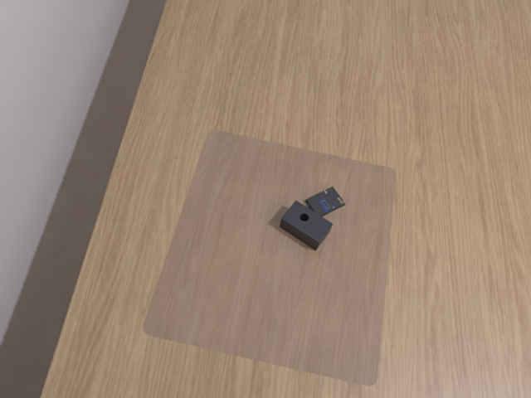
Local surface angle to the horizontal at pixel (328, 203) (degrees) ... 0
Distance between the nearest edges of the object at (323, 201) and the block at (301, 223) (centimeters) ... 0.9
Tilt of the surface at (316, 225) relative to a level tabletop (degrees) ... 0
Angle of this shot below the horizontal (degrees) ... 59
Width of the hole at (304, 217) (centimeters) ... 1.6
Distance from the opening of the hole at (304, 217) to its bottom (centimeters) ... 2.1
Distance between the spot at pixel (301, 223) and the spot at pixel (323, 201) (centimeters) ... 7.6
